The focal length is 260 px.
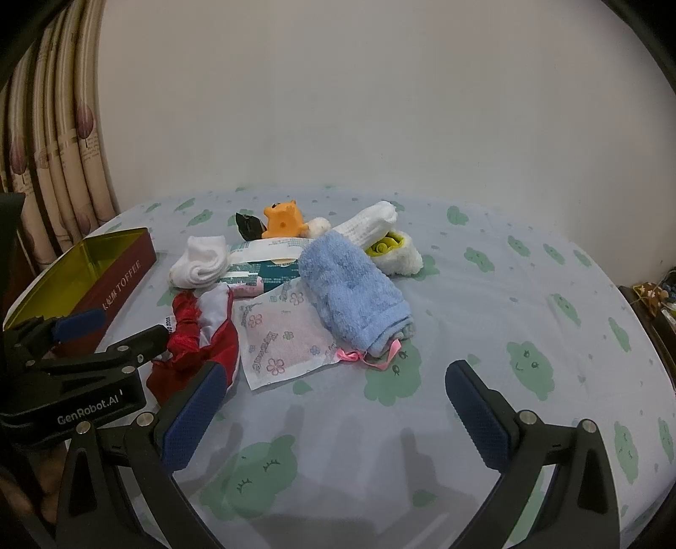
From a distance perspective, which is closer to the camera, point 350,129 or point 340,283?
point 340,283

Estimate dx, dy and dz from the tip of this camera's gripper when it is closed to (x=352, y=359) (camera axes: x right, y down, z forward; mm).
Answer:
(11, 21, 69)

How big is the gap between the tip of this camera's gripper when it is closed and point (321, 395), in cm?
6.3

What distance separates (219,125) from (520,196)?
710mm

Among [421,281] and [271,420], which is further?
[421,281]

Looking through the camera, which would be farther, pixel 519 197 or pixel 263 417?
pixel 519 197

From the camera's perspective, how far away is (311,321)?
22.1cm

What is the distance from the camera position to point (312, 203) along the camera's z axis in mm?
467

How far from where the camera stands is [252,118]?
465 mm

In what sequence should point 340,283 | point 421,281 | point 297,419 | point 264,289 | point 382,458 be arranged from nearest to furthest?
point 382,458 < point 297,419 < point 340,283 < point 264,289 < point 421,281

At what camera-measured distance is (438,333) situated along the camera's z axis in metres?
0.222

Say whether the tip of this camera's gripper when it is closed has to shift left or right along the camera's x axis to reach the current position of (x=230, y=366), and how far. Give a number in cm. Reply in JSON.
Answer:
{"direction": "left", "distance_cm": 7.6}

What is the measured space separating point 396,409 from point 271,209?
0.832ft

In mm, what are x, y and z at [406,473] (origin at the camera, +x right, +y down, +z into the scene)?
(43, 117, 128)

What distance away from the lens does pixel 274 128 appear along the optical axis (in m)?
0.475

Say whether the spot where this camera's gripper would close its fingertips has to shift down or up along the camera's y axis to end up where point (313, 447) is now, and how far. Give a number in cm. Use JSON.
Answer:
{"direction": "down", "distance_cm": 6.6}

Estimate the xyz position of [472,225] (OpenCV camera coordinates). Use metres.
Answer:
(0.241, -0.108, 0.411)

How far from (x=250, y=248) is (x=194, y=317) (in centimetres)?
11.6

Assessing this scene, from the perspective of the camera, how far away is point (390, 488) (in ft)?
0.396

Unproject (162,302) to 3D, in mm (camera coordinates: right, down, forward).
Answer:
(-196, 18, 246)

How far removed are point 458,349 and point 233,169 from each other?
59.9 cm

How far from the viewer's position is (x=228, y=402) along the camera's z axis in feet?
0.530

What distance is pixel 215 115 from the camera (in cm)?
46.4

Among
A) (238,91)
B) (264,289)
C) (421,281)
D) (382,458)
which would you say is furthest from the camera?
(238,91)

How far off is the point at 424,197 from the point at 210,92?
55.3cm

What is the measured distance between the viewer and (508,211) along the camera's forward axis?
477 millimetres

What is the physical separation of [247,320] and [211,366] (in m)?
0.128
